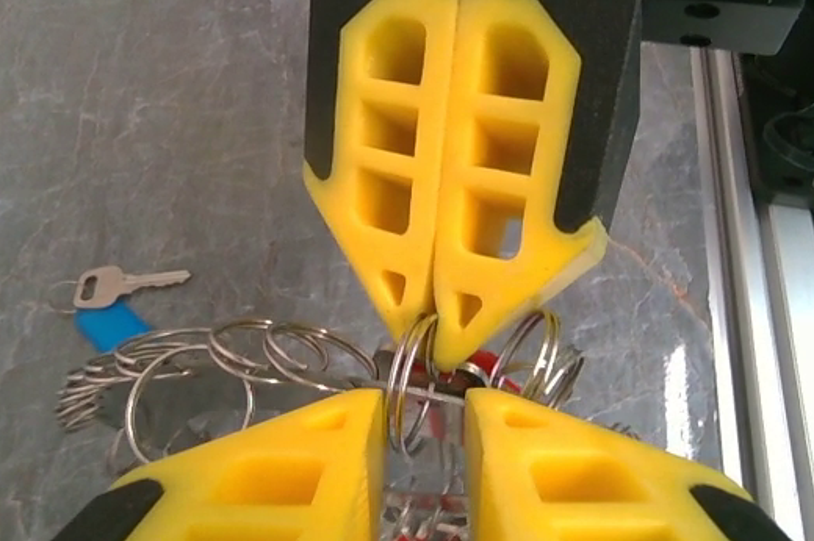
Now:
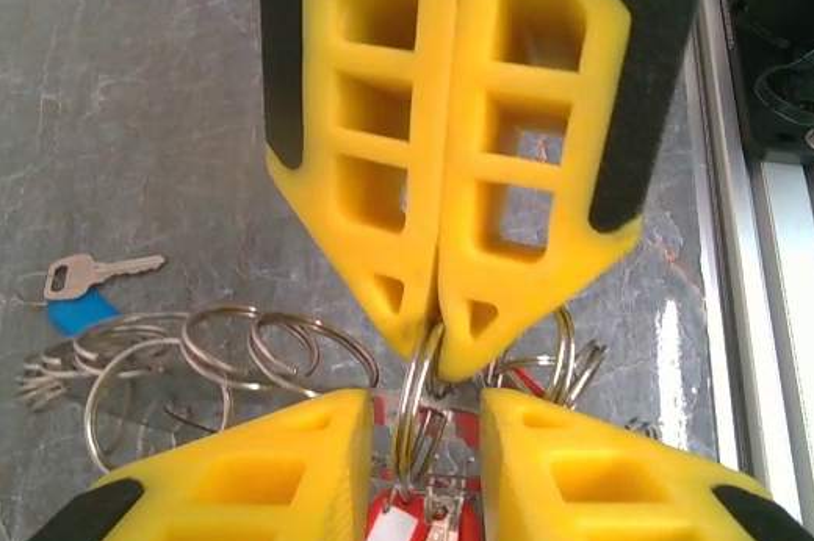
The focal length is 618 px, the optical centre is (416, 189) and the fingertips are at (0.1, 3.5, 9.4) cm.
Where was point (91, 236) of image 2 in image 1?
[121, 250]
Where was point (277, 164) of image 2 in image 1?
[311, 174]
